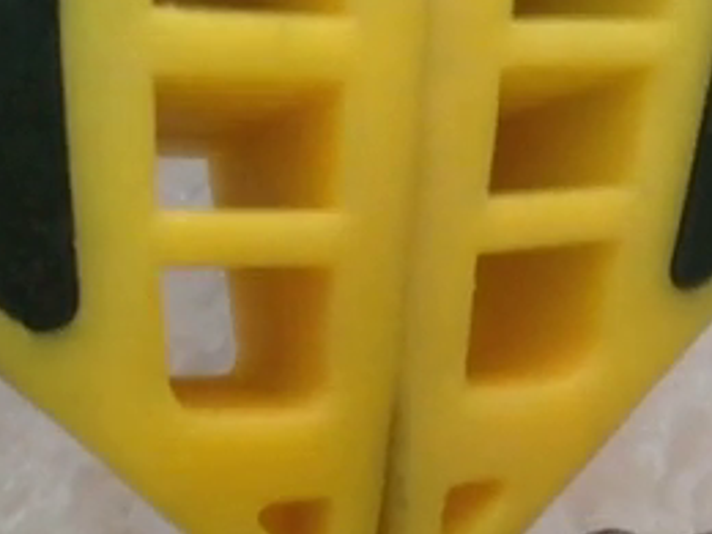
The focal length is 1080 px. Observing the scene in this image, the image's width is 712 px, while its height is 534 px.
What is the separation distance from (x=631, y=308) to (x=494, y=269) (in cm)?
1.0

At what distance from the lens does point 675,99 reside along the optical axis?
0.222 feet

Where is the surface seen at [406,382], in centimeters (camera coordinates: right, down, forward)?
(0.3, 0.7, 6.9)

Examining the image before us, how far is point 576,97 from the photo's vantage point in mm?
71

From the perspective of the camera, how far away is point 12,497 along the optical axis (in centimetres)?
47.4

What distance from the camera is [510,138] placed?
0.076 metres

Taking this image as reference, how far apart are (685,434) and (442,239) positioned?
0.860ft

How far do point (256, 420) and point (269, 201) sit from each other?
0.047 feet

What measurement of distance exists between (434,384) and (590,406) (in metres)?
0.013

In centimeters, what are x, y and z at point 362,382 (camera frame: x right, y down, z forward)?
(0.0, 0.7, 6.8)

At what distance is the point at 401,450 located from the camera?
0.071 meters

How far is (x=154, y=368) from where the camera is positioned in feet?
0.207

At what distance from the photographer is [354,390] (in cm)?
6.8

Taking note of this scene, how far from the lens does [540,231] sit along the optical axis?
0.068 meters

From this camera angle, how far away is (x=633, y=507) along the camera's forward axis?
0.300 m

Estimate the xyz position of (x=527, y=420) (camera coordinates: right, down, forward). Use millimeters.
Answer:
(12, 11, 73)

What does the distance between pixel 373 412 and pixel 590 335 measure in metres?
0.016
